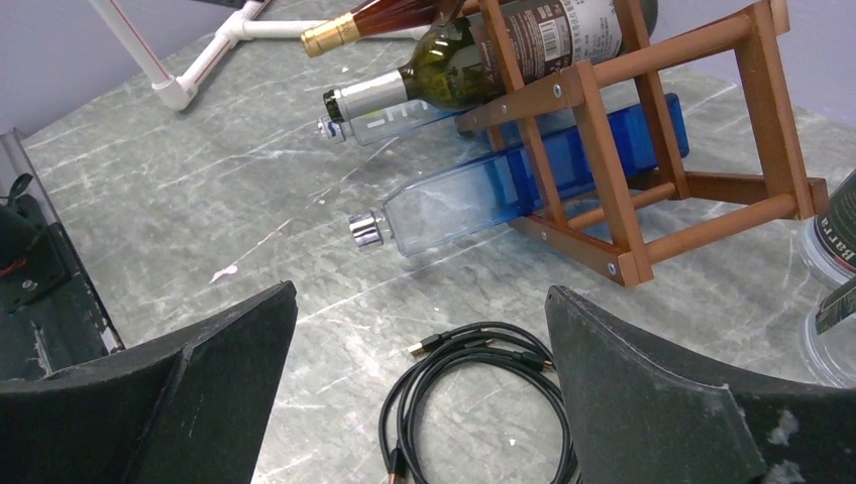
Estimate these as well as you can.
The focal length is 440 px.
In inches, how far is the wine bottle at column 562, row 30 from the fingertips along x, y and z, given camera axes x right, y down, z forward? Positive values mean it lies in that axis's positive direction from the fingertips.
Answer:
(4.3, -7.4, 8.1)
